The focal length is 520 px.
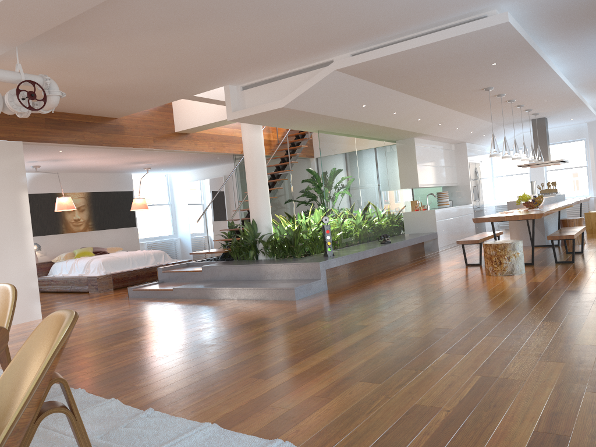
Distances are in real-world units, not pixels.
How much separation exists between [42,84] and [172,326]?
2.58 m

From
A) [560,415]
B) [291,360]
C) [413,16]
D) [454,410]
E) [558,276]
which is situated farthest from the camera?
[558,276]

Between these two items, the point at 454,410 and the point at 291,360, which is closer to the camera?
the point at 454,410

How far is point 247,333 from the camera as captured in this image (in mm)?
4583

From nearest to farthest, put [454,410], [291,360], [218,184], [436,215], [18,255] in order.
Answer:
[454,410] → [291,360] → [18,255] → [436,215] → [218,184]

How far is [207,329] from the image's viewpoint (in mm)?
4929

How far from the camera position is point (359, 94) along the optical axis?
6.59m

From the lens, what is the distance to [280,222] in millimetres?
9892

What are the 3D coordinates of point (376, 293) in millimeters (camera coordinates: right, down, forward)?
(909, 808, 5995)

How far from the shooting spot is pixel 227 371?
350cm

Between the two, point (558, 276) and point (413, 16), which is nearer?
point (413, 16)

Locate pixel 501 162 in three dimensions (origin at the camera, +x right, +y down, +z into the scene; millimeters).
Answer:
(5627, -1682, 14277)

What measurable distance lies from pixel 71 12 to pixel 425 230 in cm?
787

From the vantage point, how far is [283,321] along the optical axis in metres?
4.93

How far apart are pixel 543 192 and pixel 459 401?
34.2ft

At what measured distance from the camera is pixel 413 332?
404cm

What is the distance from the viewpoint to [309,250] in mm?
8010

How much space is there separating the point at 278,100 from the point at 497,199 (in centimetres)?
1015

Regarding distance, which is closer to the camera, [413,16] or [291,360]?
[291,360]

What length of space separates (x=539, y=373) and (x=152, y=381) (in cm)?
238

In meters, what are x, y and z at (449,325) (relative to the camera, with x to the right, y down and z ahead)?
(1.21, 0.82, 4.12)

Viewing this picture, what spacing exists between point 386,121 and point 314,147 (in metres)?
4.19

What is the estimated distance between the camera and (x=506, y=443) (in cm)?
210
